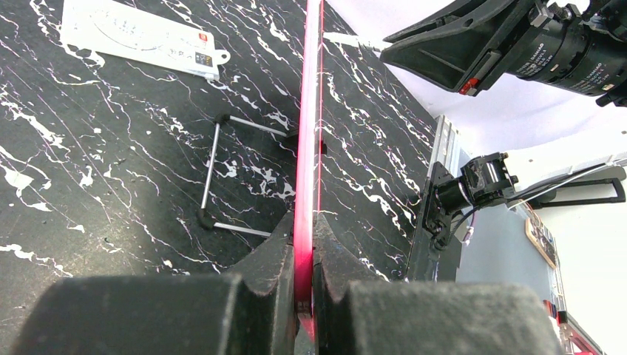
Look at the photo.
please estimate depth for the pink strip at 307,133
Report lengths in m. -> About 0.121 m.
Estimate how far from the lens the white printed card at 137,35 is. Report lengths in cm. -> About 39.3 cm.
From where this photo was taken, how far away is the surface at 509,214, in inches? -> About 34.3 in.
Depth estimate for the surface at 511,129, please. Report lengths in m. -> About 0.808 m.
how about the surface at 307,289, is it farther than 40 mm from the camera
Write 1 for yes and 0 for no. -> 1
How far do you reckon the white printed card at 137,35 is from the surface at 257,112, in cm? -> About 17.6 cm.
